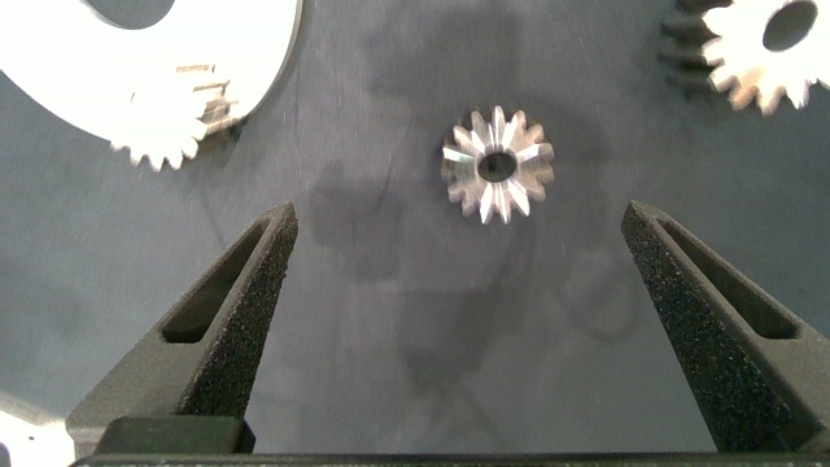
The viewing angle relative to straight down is 24 degrees.
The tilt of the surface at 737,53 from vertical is 86 degrees.
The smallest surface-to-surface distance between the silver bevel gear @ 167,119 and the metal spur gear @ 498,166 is 8.2 centimetres.
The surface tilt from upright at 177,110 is 69 degrees.
